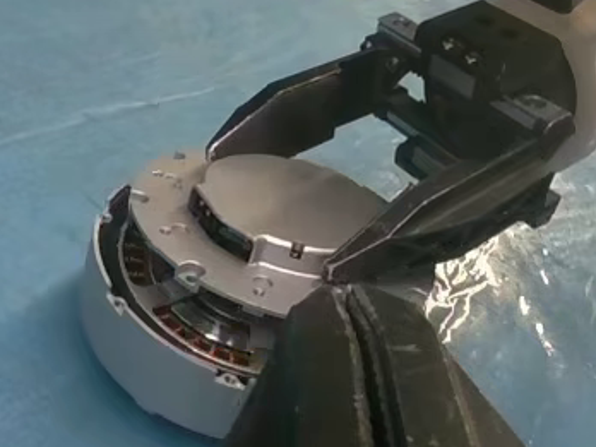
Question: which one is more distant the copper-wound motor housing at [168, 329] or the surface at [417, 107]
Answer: the surface at [417, 107]

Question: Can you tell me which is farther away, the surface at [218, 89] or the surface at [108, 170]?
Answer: the surface at [218, 89]

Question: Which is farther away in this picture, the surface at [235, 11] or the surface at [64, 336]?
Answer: the surface at [235, 11]

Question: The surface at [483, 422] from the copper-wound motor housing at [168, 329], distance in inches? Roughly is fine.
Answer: 4 in

